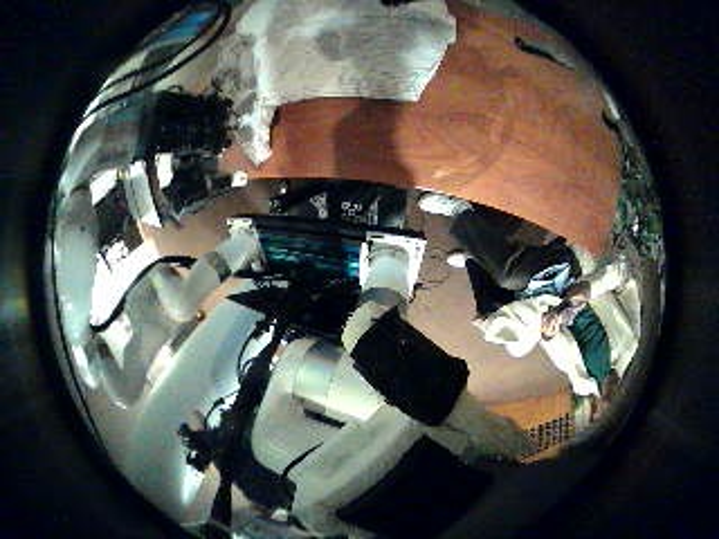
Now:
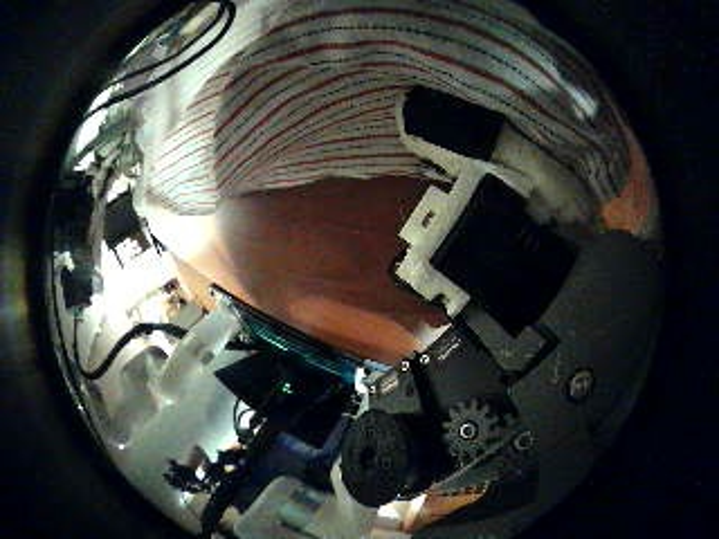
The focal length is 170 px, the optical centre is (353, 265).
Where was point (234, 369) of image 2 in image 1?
[248, 294]
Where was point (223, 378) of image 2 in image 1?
[236, 298]
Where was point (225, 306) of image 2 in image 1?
[241, 229]
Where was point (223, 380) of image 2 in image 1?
[236, 299]
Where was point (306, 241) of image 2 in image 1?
[347, 113]
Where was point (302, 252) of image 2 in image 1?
[344, 118]
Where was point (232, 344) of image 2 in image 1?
[245, 271]
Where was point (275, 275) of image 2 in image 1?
[325, 136]
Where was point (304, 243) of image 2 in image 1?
[346, 114]
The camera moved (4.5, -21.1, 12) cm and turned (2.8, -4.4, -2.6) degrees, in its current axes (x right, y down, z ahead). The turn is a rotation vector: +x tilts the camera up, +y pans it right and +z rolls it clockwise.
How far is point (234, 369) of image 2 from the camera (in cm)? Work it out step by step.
Same point in image 1: (248, 294)
Lens distortion: too large to triangulate
Estimated depth ≈ 39.4 cm
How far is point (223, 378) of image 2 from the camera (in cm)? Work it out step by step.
Same point in image 1: (236, 298)
Lens distortion: too large to triangulate
Estimated depth ≈ 34.2 cm
